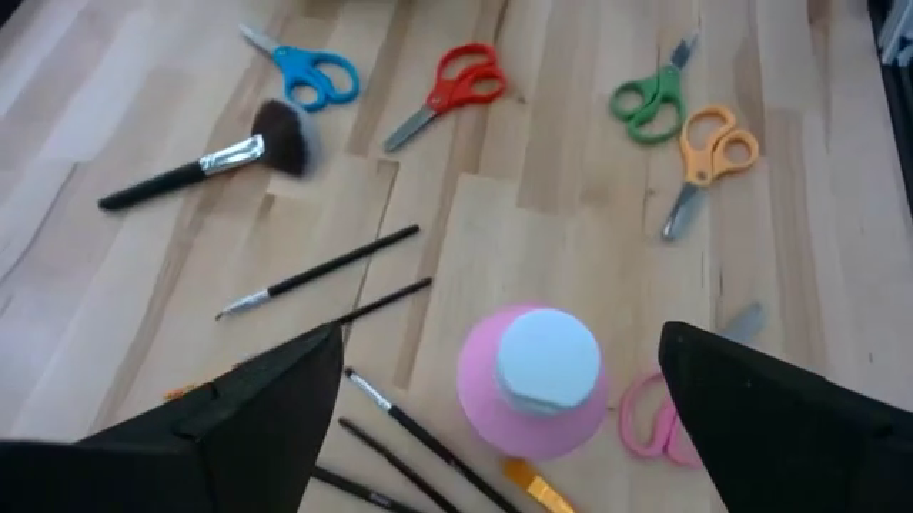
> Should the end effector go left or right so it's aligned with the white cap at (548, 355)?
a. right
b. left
a
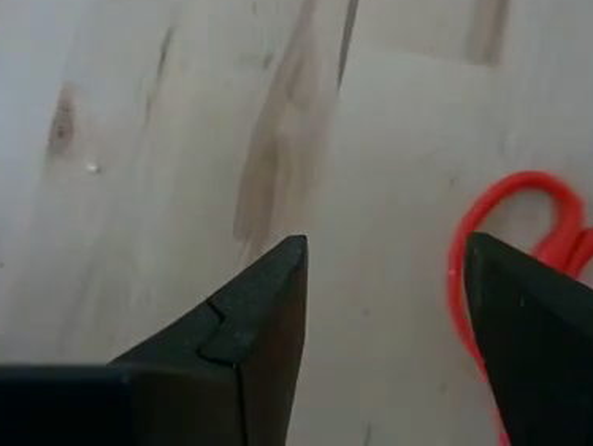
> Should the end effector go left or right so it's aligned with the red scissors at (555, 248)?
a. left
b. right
b
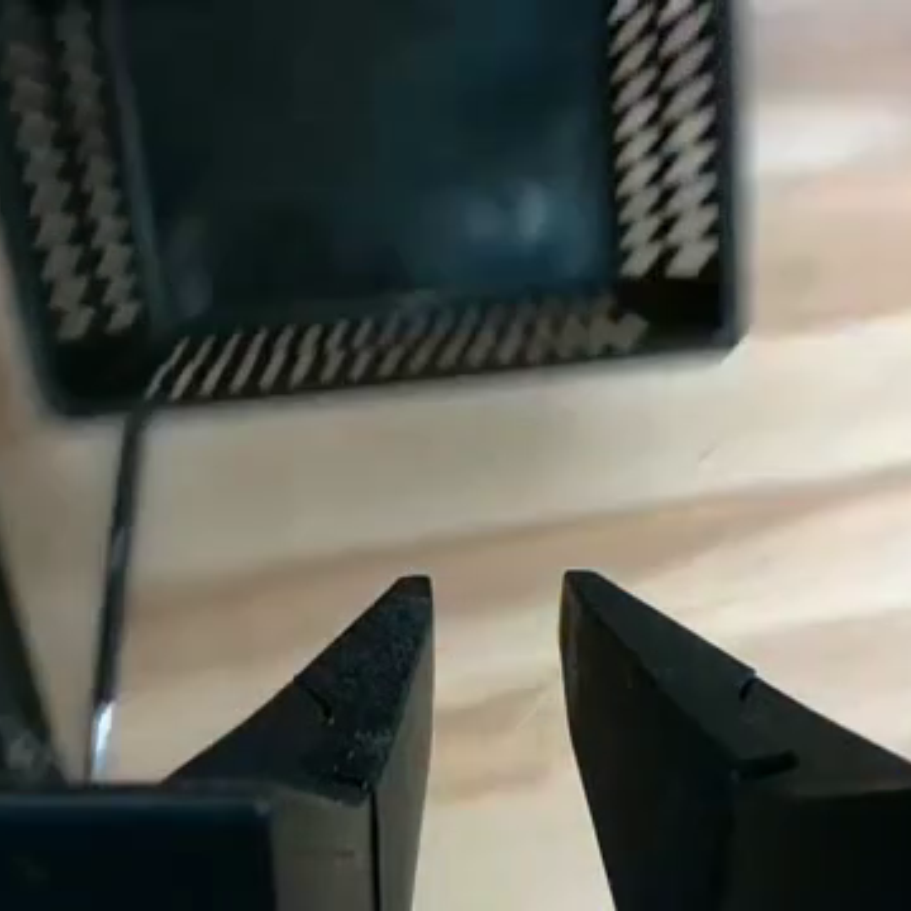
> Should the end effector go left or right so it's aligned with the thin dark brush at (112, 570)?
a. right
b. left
b
